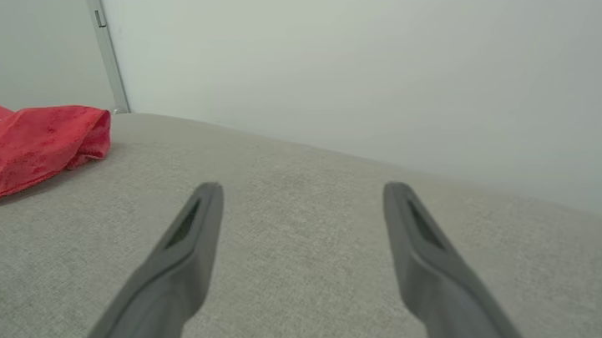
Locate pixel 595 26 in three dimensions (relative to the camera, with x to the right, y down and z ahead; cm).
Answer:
(32.3, -15.7, 43.7)

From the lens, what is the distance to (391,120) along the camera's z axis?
2.044 ft

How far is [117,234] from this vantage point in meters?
0.32

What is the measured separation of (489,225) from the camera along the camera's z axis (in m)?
0.33

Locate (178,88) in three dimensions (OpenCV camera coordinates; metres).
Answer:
(-0.267, -0.176, 0.878)

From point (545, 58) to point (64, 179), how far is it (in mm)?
556

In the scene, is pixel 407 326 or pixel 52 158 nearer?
pixel 407 326

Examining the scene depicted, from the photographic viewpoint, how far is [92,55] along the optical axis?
0.91 metres

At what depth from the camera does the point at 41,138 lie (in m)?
0.39

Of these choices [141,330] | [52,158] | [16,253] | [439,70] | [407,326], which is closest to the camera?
[141,330]

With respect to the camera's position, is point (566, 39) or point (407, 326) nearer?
point (407, 326)

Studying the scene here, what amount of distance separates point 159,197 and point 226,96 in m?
0.47

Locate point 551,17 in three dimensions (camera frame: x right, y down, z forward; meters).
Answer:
(0.285, -0.173, 0.457)

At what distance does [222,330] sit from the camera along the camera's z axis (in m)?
0.23

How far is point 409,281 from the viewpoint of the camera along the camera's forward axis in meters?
0.08

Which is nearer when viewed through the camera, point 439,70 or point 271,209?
point 271,209

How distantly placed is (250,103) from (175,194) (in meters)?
0.43

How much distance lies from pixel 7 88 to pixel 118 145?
18.38 inches

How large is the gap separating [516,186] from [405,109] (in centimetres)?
18.6

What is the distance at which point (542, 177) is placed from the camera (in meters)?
0.53

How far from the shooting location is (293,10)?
0.64m

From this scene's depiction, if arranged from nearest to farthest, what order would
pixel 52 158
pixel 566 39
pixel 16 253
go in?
pixel 16 253
pixel 52 158
pixel 566 39

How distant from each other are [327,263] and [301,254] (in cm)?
2.2
